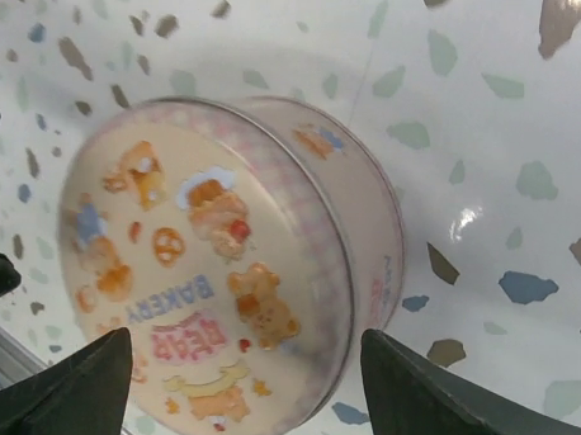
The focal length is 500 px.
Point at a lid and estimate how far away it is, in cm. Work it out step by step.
Position in the image: (202, 245)
Endpoints: (104, 128), (311, 412)
Apparent size = √((311 - 104)² + (412 - 128)²) = 351 px
Real size ≈ 12.3 cm
Depth = focal length · real size / apparent size = 500 · 12.3 / 351 = 17.5 cm
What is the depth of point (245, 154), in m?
0.150
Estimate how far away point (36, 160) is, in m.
0.319
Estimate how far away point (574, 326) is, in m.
0.177
